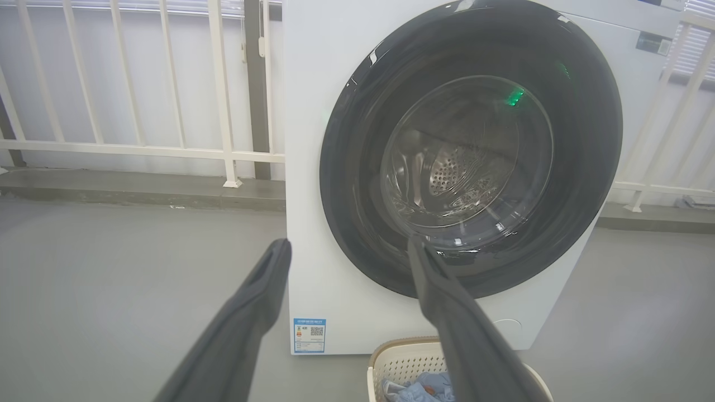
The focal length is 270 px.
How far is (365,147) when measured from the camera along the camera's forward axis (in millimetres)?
394

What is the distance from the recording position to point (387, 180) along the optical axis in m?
0.45

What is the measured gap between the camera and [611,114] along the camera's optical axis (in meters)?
0.38

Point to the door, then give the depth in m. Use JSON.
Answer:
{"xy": [358, 168], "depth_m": 0.404}

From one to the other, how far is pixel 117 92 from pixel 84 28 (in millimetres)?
221

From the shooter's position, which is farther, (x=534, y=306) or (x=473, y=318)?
(x=534, y=306)

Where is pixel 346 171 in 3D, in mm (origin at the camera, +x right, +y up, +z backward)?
(-13, 32, -396)

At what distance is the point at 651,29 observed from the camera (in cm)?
37.1

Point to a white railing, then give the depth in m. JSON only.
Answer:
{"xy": [140, 147], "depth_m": 1.094}

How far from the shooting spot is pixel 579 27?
13.55 inches

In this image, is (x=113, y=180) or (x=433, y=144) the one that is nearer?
(x=433, y=144)

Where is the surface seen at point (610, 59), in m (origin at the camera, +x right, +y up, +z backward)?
(0.371, 0.195, -0.384)

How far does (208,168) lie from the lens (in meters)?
1.24

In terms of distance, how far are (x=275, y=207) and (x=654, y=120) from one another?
1.66 meters

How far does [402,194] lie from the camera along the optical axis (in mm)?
472

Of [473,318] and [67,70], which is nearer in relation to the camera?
[473,318]

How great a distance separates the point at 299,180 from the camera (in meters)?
0.42

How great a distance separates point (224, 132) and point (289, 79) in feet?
2.79

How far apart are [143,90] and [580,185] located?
1347mm
